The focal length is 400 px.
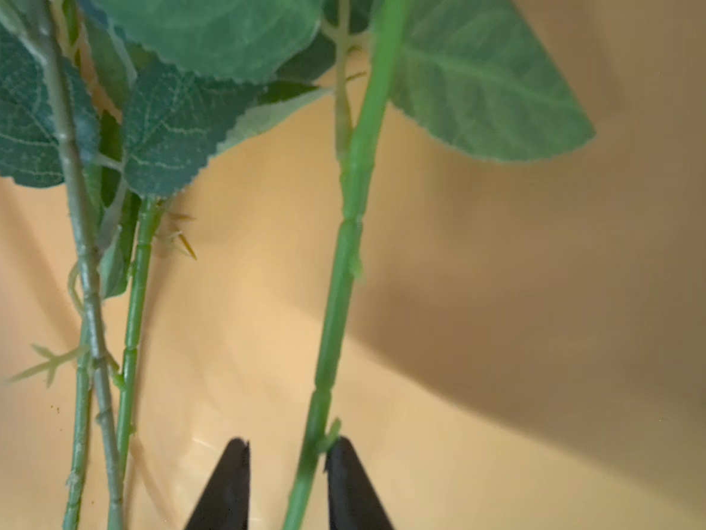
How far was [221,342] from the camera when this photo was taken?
133 millimetres

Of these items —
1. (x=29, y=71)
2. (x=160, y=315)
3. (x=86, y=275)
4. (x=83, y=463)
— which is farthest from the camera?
(x=83, y=463)

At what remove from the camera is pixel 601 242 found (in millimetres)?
98

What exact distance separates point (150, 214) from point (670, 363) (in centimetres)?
13.7

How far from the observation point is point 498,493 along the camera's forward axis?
0.378 feet

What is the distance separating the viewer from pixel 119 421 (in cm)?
14.9

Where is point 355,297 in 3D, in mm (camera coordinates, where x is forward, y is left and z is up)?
(117, 0, -8)

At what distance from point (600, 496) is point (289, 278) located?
89 millimetres

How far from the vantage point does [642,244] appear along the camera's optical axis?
9.6 centimetres

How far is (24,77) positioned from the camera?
0.082 meters

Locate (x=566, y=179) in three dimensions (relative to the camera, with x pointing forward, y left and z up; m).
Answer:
(0.097, -0.046, 0.018)

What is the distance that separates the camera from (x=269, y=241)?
0.120m

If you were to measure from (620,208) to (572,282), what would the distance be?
17 mm

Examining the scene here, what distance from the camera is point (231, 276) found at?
12.7 cm

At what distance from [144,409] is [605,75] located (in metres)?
0.171

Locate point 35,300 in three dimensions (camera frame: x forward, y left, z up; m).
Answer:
(0.160, 0.141, -0.015)

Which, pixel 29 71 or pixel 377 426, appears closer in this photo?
pixel 29 71

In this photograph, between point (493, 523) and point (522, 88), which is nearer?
point (522, 88)

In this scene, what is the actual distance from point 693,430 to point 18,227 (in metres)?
0.228

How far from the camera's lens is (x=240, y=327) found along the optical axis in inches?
5.10

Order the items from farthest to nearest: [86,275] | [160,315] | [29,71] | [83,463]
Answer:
[83,463], [160,315], [86,275], [29,71]

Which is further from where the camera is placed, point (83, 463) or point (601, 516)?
point (83, 463)

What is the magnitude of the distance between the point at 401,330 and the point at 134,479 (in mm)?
129
